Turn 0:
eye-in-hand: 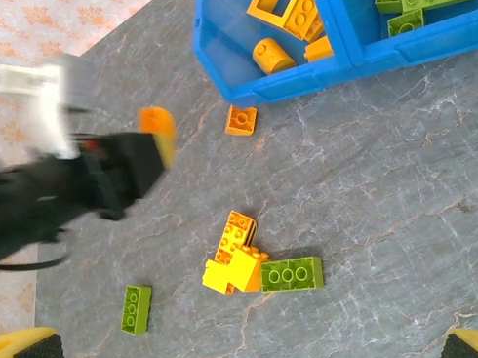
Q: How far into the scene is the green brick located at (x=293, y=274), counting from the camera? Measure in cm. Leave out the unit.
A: 39.2
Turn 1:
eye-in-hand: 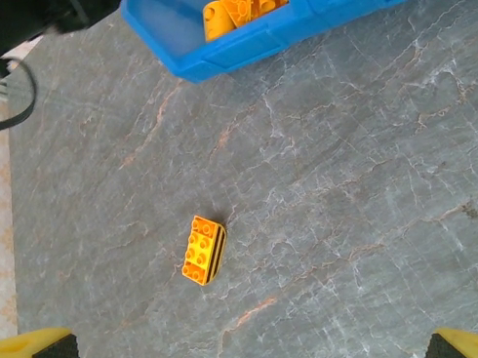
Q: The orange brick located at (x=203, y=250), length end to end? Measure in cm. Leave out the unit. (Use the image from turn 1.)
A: 6.2
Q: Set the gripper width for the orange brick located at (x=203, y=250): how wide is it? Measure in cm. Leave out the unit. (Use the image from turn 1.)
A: 3.5
